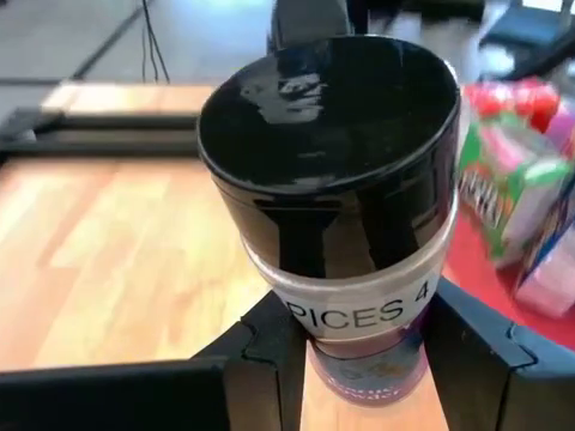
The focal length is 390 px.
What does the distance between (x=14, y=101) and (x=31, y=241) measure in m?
2.62

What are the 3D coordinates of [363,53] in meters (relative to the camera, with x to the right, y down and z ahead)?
(0.013, -0.028, 0.067)

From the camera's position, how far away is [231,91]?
68 millimetres

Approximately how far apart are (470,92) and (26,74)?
10.363 feet

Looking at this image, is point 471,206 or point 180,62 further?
point 180,62

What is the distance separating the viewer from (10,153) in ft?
1.59

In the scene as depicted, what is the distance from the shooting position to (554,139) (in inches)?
11.88

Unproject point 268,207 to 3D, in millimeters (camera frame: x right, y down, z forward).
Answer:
(-2, -1, 54)

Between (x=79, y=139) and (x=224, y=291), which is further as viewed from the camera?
(x=79, y=139)

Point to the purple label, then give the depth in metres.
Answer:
(362,364), 0.085 metres

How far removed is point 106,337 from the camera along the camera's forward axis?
313 millimetres

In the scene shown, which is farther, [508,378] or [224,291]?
[224,291]

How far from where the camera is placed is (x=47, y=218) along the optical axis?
0.41 metres

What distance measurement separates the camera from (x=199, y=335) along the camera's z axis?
1.001ft

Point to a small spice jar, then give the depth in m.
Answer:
(332, 180), 0.050 m

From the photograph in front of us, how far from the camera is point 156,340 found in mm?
306

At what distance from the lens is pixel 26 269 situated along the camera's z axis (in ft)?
1.21

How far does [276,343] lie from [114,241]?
35.3 centimetres
